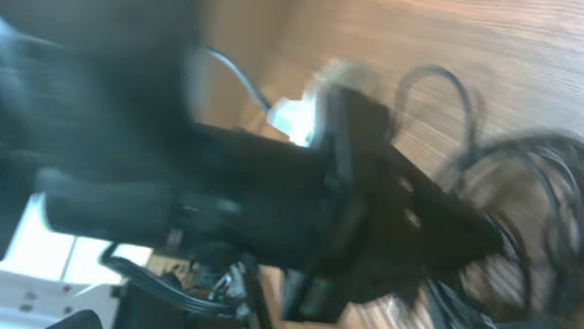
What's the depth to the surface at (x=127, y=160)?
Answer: 140 mm
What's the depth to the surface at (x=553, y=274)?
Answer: 214 mm
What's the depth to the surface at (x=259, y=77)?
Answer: 888 mm
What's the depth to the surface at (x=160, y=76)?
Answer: 120 mm
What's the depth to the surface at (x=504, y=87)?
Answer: 285 mm
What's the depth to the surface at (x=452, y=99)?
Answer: 330 mm
